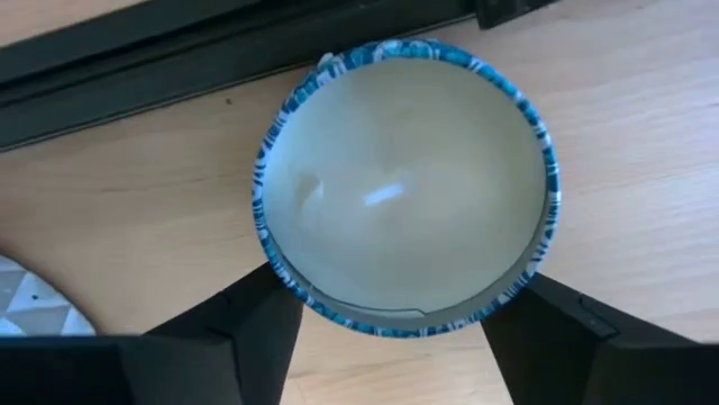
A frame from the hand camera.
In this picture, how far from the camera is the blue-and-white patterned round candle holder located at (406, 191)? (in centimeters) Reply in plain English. The estimated depth of the blue-and-white patterned round candle holder located at (406, 191) from the camera is 7.8 cm.
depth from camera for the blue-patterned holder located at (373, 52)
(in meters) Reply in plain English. The estimated depth of the blue-patterned holder located at (373, 52) from the camera is 0.063 m.
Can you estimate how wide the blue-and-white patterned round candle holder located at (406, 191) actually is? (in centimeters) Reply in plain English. The blue-and-white patterned round candle holder located at (406, 191) is approximately 5.9 cm in width.
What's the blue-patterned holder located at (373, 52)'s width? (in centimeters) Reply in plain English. The span of the blue-patterned holder located at (373, 52) from edge to edge is 5.8 cm.
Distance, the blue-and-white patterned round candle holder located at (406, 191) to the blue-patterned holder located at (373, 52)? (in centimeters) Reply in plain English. The blue-and-white patterned round candle holder located at (406, 191) and the blue-patterned holder located at (373, 52) are 2.9 cm apart.
